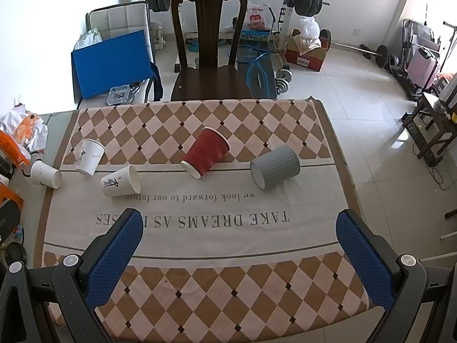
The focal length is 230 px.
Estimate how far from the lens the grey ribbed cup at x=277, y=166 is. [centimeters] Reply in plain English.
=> The distance between the lens and the grey ribbed cup at x=277, y=166 is 52.5 centimeters.
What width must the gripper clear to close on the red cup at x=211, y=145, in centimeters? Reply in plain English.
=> The red cup at x=211, y=145 is roughly 7.2 centimeters across.
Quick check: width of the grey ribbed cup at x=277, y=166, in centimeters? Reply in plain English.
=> The physical width of the grey ribbed cup at x=277, y=166 comes out to 7.4 centimeters.
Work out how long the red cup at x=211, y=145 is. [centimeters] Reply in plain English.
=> Judging from the image, the red cup at x=211, y=145 is about 12.1 centimeters long.
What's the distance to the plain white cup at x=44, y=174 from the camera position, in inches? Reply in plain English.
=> The estimated depth of the plain white cup at x=44, y=174 from the camera is 18.2 inches.
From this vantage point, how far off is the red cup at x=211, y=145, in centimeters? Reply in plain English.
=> The distance between the lens and the red cup at x=211, y=145 is 54.8 centimeters.
